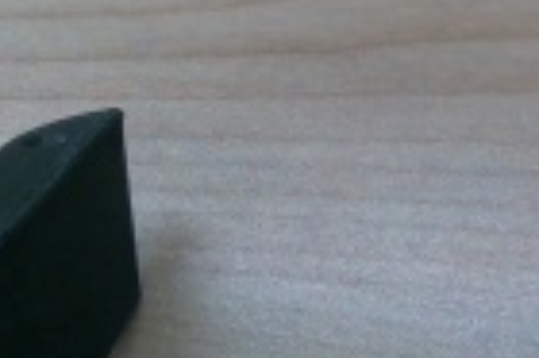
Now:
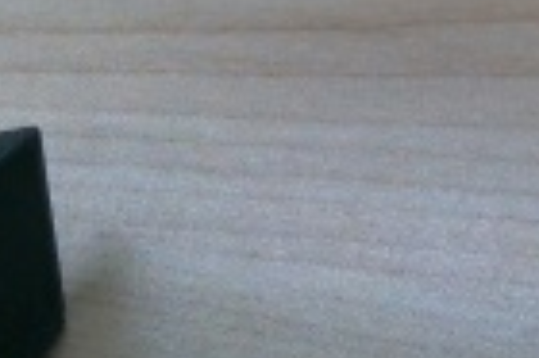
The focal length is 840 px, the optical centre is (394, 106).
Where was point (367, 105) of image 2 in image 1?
[325, 124]
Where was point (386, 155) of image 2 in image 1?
[344, 171]
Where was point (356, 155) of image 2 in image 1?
[314, 172]
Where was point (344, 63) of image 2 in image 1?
[303, 84]
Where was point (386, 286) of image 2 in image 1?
[345, 297]
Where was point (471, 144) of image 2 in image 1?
[425, 158]
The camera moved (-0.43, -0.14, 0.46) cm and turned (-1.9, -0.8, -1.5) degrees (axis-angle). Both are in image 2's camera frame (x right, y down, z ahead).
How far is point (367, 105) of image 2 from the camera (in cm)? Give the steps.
In image 1: (325, 124)
Lens distortion: small
Corrected for the turn = (325, 124) rotated by (1.9, 0.8, 1.5) degrees = (337, 94)
Disparity in x = 337 − 367 = -30 px
Pixels from centre = 337 − 394 = -57 px
Depth = (focal length × move right − pixels from centre × move ahead) / disparity = (840 × (-0.43) − (-57) × 0.46) / (-30) = (-361.2 − (-26.22)) / (-30) = -334.98 / (-30) = 11.2 cm
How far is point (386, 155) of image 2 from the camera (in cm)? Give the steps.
In image 1: (344, 171)
Lens distortion: small
Corrected for the turn = (344, 171) rotated by (1.9, 0.8, 1.5) degrees = (355, 142)
Disparity in x = 355 − 386 = -31 px
Pixels from centre = 355 − 394 = -39 px
Depth = (focal length × move right − pixels from centre × move ahead) / disparity = (840 × (-0.43) − (-39) × 0.46) / (-31) = (-361.2 − (-17.94)) / (-31) = -343.26 / (-31) = 11.1 cm
